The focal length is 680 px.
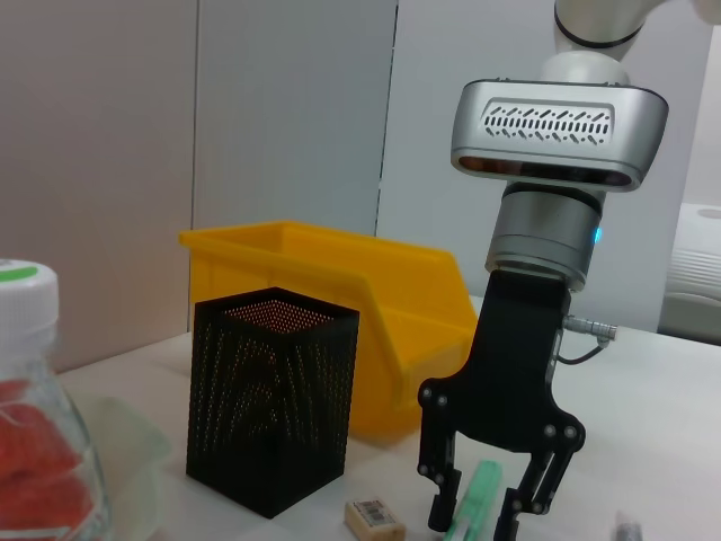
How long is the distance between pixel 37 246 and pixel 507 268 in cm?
36.2

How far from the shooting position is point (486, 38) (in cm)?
91.5

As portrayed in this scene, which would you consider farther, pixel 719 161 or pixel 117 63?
pixel 719 161

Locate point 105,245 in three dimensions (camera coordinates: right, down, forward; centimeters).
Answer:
(-20.9, -2.4, 58.2)

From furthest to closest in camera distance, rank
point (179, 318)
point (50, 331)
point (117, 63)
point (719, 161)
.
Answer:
1. point (719, 161)
2. point (179, 318)
3. point (117, 63)
4. point (50, 331)

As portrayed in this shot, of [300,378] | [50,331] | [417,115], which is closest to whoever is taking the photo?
[50,331]

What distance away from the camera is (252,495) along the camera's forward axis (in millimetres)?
393

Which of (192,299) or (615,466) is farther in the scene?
(192,299)

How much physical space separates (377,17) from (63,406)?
0.834 metres

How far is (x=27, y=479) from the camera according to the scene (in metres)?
0.168

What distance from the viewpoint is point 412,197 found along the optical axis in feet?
3.258

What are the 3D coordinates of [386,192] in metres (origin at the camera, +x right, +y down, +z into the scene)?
(0.050, -0.120, 1.007)

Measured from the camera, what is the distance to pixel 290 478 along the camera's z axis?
15.56 inches

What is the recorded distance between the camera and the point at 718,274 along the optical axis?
265.4 cm

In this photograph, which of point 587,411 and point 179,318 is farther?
point 179,318

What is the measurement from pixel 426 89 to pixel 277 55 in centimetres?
28.5

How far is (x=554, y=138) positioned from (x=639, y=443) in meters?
0.320

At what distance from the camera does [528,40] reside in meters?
0.893

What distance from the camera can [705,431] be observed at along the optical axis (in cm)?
56.5

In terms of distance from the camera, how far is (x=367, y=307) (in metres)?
0.469

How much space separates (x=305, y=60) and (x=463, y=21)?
260mm

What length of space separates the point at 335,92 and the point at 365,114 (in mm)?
86

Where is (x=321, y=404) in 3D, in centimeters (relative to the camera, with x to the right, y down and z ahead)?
(-1.8, 7.7, 40.3)
